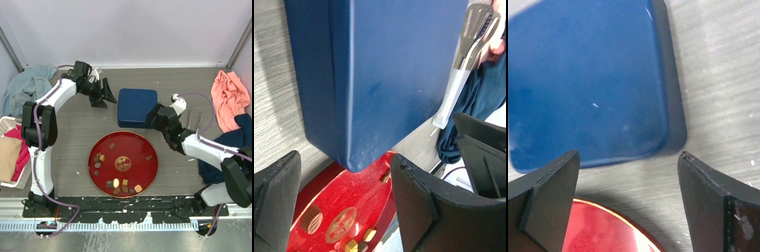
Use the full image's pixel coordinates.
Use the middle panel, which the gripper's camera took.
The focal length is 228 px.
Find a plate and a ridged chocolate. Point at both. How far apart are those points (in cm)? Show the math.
Plate: at (336, 196), depth ~ 32.9 cm
Ridged chocolate: at (309, 223), depth ~ 28.8 cm
Difference across the image ~ 3.8 cm
Depth difference = 32.9 - 28.8 = 4.1 cm
Distance = sqrt(difference across the image**2 + depth difference**2) = sqrt(3.8**2 + 4.1**2) = 5.6 cm
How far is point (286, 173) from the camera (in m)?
0.110
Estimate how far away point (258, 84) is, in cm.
18.4
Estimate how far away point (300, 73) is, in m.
0.193
